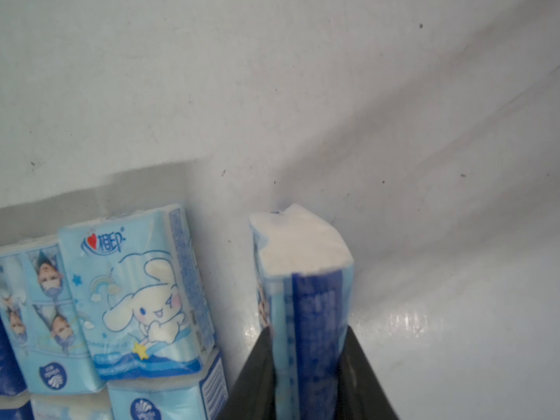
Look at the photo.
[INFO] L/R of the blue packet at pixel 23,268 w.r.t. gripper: left
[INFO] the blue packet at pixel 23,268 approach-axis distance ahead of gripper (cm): 3
